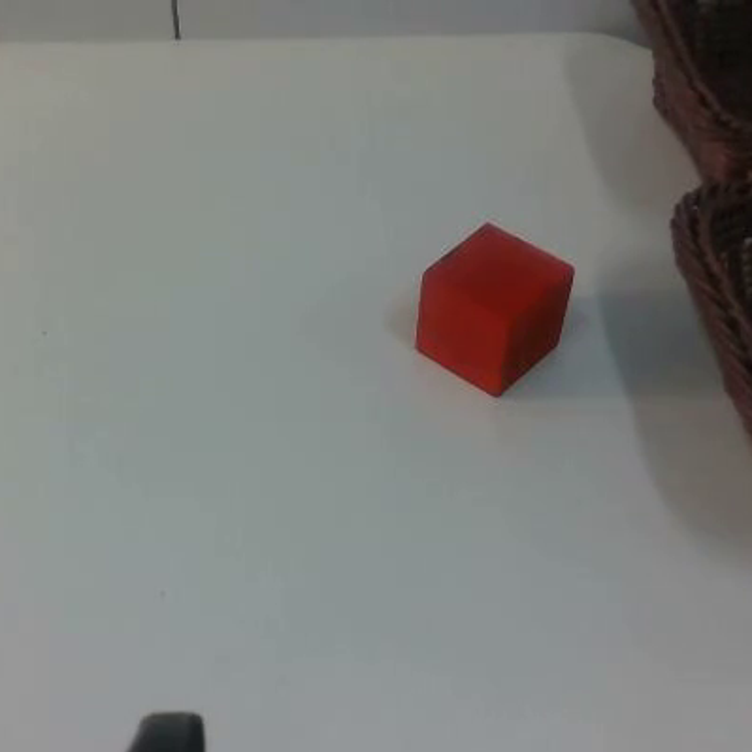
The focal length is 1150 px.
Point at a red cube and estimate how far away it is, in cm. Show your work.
Location: (496, 293)
Endpoints: (456, 372), (527, 242)
Size in the image = sqrt((527 - 456)^2 + (372 - 242)^2) = 148 px
Real size ≈ 6.7 cm
Depth = focal length * real size / size in the image = 1150 * 6.7 / 148 = 52.1 cm
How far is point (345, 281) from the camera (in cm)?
60.1
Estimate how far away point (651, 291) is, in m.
0.583
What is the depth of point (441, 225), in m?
0.625
